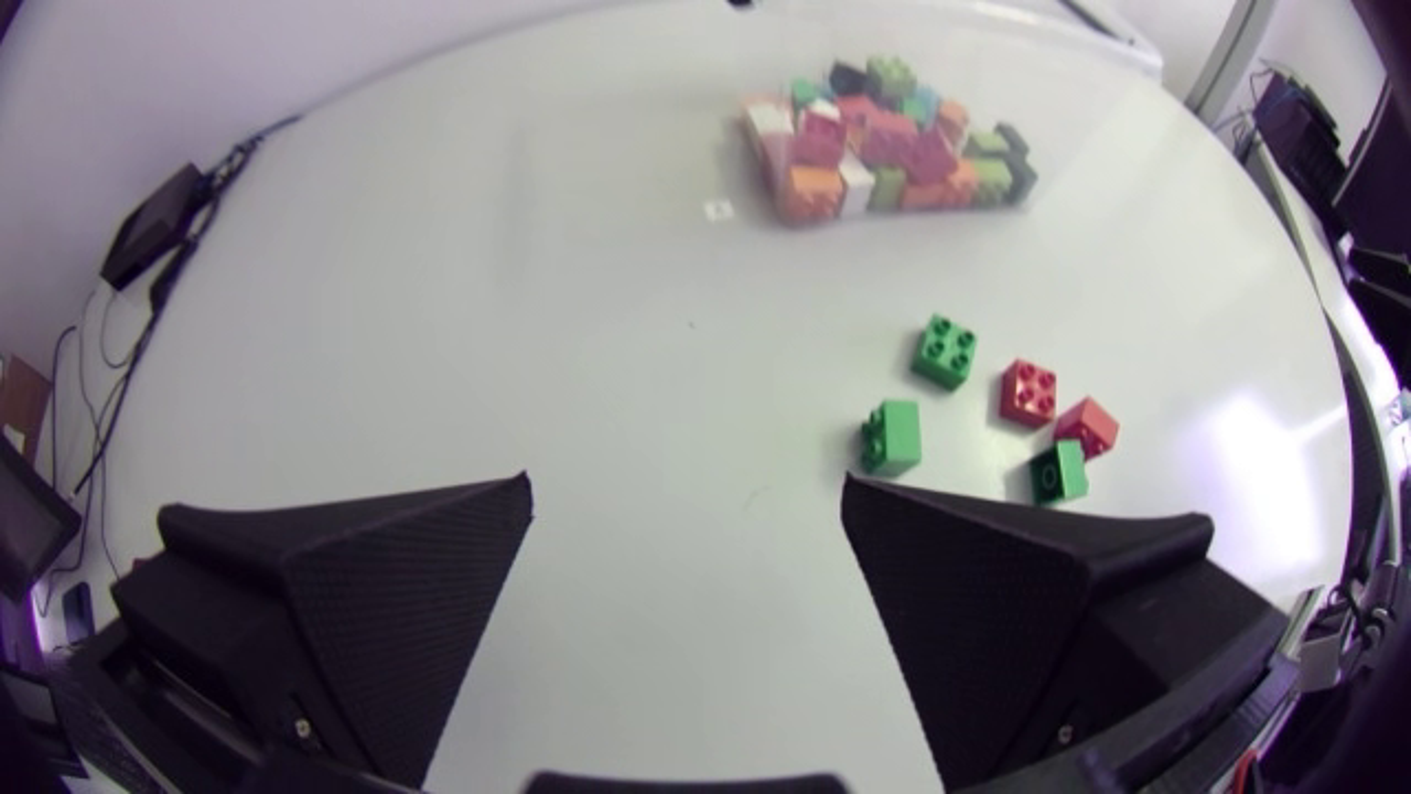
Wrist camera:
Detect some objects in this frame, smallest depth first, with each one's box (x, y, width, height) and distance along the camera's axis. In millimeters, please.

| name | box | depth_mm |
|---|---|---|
| green toy block | [866, 57, 51, 47] | 208 |
| green toy block | [1030, 439, 59, 66] | 213 |
| red toy block | [1054, 397, 66, 64] | 215 |
| green toy block | [860, 399, 62, 77] | 223 |
| red toy block | [999, 360, 57, 68] | 240 |
| red toy block | [791, 101, 56, 67] | 248 |
| red toy block | [858, 112, 61, 56] | 249 |
| clear bag of blocks | [743, 55, 293, 170] | 250 |
| green toy block | [911, 315, 66, 75] | 253 |
| green toy block | [963, 132, 47, 27] | 255 |
| red toy block | [902, 128, 57, 57] | 267 |
| green toy block | [972, 159, 40, 48] | 283 |
| green toy block | [869, 168, 37, 44] | 292 |

